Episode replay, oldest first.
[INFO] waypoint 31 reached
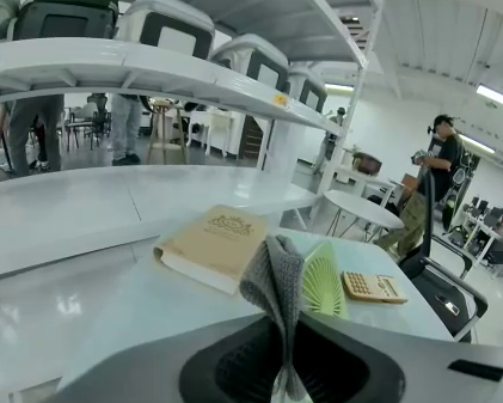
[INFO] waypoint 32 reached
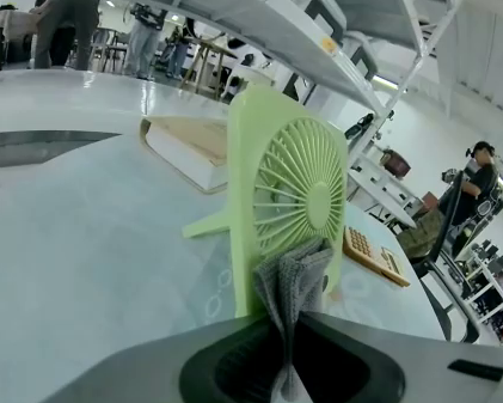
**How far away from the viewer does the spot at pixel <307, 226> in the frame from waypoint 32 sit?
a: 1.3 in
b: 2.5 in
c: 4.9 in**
c

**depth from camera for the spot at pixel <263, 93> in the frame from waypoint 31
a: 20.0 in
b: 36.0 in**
a

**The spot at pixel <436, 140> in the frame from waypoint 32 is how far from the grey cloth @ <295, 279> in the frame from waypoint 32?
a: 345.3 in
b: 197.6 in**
b

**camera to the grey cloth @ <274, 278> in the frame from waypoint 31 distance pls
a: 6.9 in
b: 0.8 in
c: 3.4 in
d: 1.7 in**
c

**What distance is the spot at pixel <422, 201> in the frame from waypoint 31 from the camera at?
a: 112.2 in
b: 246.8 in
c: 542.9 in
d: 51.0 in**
d

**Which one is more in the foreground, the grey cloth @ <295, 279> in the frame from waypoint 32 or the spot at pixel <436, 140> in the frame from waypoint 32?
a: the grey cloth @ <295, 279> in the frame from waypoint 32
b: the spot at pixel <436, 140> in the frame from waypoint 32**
a

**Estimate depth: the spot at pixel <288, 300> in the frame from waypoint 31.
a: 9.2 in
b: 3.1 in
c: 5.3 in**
b

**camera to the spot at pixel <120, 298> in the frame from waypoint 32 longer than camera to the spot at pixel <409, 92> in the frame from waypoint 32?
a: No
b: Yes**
a

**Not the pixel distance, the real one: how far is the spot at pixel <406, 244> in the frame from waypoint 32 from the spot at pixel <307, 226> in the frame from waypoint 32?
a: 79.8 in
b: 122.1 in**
a

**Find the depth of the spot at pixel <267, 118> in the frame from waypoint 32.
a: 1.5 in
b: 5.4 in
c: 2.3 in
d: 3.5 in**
d

